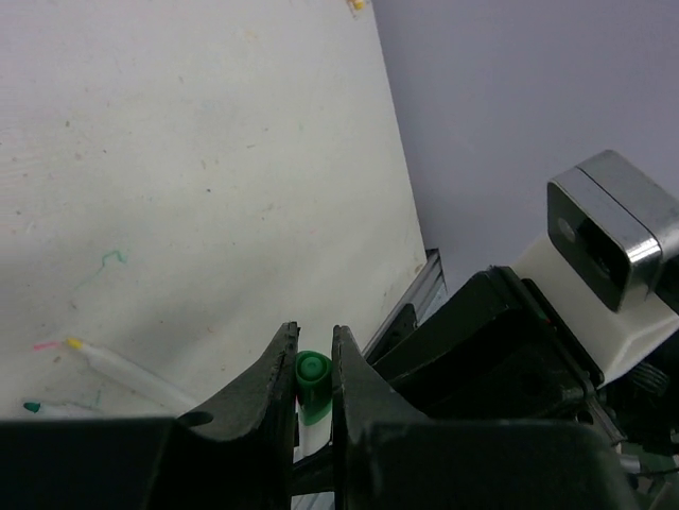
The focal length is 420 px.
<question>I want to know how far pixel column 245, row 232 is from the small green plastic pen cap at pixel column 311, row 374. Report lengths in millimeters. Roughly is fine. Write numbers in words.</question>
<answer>two hundred sixty-three millimetres</answer>
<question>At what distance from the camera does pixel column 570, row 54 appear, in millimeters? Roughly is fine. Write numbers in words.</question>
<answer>six hundred six millimetres</answer>
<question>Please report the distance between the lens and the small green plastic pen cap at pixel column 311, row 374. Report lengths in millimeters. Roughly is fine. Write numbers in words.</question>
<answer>one hundred fifteen millimetres</answer>
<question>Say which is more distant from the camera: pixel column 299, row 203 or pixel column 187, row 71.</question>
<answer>pixel column 299, row 203</answer>
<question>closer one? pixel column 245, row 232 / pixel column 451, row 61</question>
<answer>pixel column 245, row 232</answer>
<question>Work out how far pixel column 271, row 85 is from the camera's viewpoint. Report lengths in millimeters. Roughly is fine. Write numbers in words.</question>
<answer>four hundred nine millimetres</answer>
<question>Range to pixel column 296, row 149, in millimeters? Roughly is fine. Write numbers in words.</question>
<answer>four hundred thirty-nine millimetres</answer>
